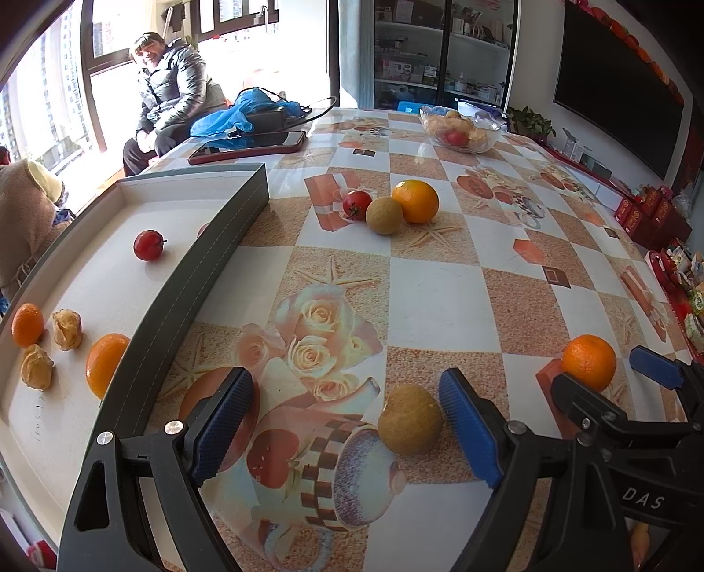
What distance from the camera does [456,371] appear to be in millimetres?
105

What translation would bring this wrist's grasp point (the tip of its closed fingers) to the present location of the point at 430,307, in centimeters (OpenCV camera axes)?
(4.8, -3.1, 1.5)

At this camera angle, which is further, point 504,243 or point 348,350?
point 504,243

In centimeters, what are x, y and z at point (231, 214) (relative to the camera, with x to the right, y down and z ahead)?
(-7.3, -5.5, 15.7)

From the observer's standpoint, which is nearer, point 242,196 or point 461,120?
point 242,196

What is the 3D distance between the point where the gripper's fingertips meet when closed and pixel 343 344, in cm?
1.3

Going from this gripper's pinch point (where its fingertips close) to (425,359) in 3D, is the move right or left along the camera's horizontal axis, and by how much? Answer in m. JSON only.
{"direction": "right", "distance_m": 0.039}

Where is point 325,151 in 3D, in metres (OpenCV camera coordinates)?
(-0.024, -0.178, 0.288)

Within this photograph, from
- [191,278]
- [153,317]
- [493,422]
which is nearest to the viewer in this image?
[493,422]

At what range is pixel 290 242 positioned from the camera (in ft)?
0.585

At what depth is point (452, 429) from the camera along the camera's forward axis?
103 mm

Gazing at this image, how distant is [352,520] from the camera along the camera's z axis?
7.9 centimetres

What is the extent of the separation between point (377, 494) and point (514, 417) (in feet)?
0.243

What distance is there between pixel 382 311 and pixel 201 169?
0.202 metres

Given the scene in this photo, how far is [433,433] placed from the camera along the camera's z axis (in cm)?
9.0

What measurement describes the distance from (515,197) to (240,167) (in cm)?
28.1

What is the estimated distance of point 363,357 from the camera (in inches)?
4.97

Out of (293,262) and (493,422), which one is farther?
(293,262)

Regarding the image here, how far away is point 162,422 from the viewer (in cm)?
10.0

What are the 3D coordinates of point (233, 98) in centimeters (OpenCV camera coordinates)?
(-67.7, -121.7, 119.3)

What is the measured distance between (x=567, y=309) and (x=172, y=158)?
51.4 cm

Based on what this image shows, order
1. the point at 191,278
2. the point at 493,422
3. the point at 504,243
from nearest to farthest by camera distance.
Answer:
the point at 493,422
the point at 191,278
the point at 504,243

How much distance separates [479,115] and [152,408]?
181.9 cm

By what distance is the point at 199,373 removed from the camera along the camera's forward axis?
0.389 feet

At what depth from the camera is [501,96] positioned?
3.929 ft

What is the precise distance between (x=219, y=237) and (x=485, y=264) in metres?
0.175

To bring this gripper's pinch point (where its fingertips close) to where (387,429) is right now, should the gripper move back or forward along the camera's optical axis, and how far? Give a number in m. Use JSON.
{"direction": "back", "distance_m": 0.038}
